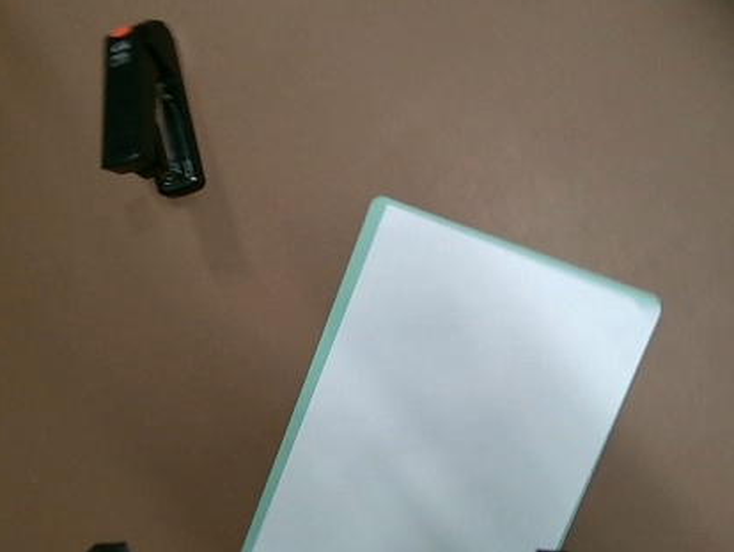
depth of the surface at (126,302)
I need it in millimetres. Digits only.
576

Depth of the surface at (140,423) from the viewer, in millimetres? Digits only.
568

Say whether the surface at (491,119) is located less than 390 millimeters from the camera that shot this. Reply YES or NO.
NO

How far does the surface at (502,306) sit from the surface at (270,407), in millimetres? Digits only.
197

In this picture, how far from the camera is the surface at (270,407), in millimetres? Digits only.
539

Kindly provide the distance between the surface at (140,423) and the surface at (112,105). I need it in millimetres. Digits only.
253

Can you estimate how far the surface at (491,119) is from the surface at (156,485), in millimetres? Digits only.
395

